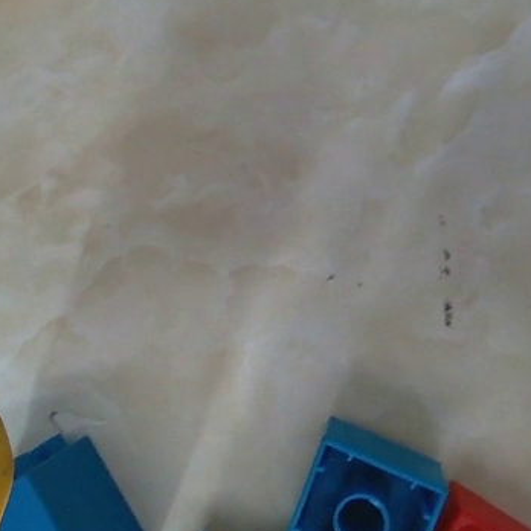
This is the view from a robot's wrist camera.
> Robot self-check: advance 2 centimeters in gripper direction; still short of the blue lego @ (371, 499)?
Yes
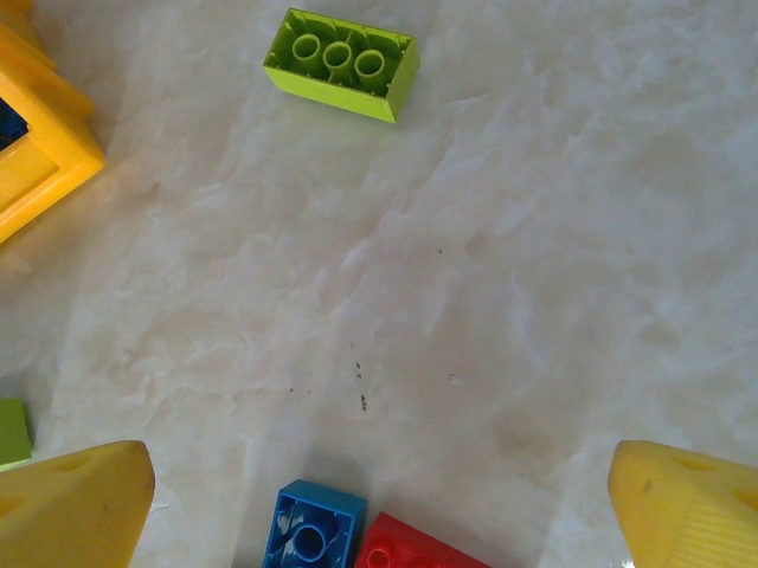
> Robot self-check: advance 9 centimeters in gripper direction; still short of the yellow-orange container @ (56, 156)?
Yes
